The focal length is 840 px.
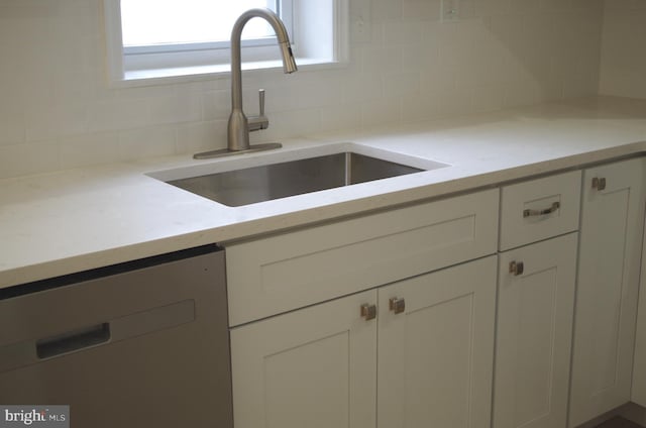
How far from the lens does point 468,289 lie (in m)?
2.14

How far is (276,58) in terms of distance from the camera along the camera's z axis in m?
2.61

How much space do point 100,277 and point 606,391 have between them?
1722 mm

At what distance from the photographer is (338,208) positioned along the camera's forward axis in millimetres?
1807

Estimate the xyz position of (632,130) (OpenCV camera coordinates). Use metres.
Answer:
(0.95, -0.25, 2.58)

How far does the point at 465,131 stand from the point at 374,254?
84cm

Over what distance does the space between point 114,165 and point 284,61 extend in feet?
1.70

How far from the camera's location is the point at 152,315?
1.58 m

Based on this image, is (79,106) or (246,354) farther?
(79,106)

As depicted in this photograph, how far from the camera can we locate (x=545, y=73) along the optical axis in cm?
313

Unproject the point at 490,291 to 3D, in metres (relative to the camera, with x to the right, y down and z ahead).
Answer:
(0.43, 0.20, 2.19)

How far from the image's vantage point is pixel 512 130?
8.60ft

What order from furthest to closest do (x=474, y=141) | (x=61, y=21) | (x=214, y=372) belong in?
(x=474, y=141) → (x=61, y=21) → (x=214, y=372)

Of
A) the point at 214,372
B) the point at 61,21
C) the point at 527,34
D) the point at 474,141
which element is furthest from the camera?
the point at 527,34

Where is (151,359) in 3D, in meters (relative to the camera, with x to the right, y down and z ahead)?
(-0.33, 0.28, 1.60)

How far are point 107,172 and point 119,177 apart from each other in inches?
2.7

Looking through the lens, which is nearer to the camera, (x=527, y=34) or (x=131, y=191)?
(x=131, y=191)

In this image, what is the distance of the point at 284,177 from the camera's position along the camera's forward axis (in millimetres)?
2355

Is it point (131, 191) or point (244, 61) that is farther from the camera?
point (244, 61)

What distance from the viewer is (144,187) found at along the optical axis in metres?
1.96

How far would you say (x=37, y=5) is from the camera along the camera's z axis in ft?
6.59

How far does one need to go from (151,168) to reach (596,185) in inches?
48.2

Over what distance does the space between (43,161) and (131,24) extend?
1.70ft
